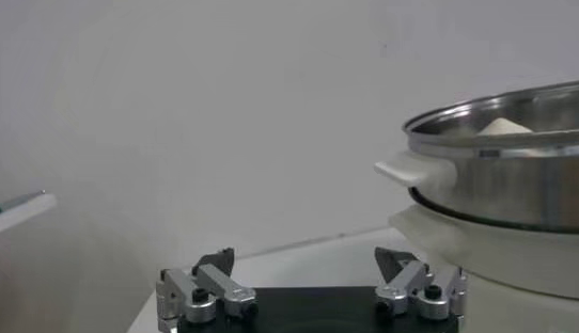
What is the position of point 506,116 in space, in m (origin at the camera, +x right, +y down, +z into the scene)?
(0.281, -0.064, 0.454)

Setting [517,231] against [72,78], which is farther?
[72,78]

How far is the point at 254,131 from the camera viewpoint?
0.627m

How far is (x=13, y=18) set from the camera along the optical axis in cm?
57.8

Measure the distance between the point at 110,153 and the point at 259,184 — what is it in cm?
27.4

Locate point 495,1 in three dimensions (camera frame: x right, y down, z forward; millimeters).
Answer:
(343, -275, 586)

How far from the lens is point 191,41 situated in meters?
0.592

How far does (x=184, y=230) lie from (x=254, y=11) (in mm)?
412

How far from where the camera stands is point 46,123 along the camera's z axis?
61.6 cm

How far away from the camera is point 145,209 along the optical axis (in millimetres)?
655

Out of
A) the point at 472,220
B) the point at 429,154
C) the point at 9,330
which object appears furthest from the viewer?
the point at 9,330

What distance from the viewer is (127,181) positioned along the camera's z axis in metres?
0.643

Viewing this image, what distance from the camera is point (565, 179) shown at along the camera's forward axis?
23.4cm

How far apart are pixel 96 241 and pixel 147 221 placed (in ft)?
0.363

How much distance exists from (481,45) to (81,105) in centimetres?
70.0

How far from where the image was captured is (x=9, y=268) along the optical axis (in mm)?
671

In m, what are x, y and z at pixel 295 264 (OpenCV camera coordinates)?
(0.010, 0.164, 0.589)

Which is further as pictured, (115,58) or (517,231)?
(115,58)

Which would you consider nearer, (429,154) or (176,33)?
(429,154)

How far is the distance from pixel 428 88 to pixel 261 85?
29.3 centimetres

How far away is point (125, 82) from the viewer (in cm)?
60.4

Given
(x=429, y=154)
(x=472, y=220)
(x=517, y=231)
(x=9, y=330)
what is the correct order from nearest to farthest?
(x=517, y=231), (x=472, y=220), (x=429, y=154), (x=9, y=330)

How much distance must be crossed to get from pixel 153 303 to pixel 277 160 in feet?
1.021
